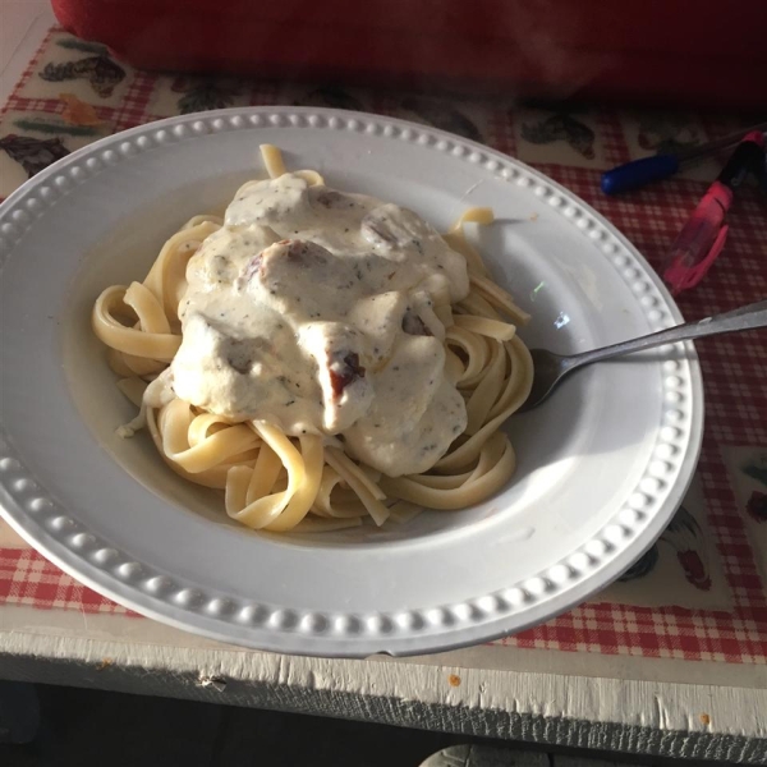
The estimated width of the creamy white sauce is 4.5 inches.
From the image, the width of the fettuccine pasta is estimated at 6.3 inches.
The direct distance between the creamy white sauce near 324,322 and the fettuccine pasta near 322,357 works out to 0.7 inches.
